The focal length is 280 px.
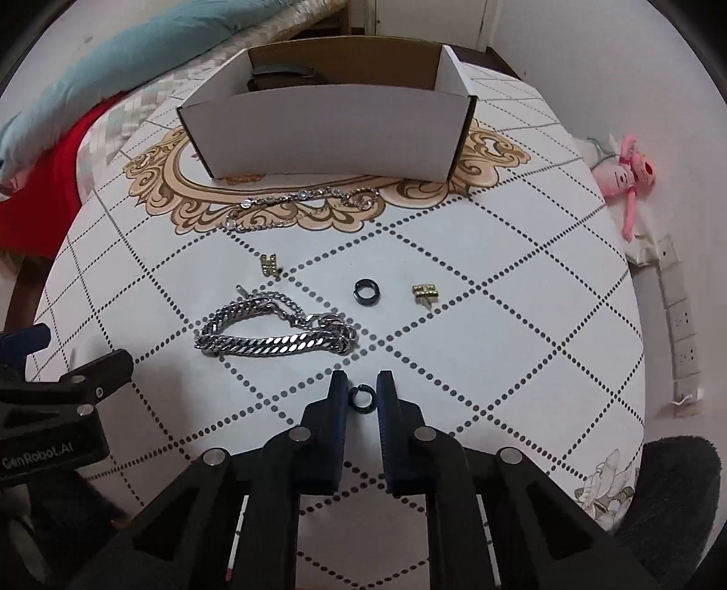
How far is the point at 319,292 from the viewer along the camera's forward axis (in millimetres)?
145

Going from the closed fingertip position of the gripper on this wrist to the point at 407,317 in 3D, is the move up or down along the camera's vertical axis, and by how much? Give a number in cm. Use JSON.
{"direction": "up", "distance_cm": 3.2}

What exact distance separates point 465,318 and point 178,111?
0.214 metres

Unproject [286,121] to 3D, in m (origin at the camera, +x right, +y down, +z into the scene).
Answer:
(-0.044, -0.110, 0.134)

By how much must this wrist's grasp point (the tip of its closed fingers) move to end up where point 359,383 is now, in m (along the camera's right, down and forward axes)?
(-0.002, -0.001, 0.000)

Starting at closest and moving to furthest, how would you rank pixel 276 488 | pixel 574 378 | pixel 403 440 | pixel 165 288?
1. pixel 276 488
2. pixel 403 440
3. pixel 574 378
4. pixel 165 288

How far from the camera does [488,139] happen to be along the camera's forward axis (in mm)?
196

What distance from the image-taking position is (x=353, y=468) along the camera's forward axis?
115mm

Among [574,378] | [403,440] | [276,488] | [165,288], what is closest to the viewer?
[276,488]

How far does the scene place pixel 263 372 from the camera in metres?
0.131

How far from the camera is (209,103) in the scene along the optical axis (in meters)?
0.113

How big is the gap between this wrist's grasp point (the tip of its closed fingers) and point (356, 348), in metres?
0.018

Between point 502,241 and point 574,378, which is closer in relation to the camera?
point 574,378

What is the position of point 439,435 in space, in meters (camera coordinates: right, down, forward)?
(0.024, 0.039, 0.077)

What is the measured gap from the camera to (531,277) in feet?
0.489

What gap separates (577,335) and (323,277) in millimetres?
159

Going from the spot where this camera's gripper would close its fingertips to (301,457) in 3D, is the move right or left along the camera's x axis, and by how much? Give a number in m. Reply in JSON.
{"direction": "left", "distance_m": 0.018}

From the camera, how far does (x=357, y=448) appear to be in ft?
0.390

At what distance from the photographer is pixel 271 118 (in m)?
0.130

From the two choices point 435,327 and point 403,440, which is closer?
point 403,440

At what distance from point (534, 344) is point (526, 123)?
249 mm

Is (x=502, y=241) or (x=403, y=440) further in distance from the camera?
(x=502, y=241)

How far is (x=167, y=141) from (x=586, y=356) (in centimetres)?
41.7

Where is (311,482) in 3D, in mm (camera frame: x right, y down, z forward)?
(-14, 47, 65)

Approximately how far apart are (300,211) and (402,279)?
0.252ft

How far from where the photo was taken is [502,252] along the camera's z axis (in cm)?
15.5

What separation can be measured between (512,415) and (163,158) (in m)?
0.351
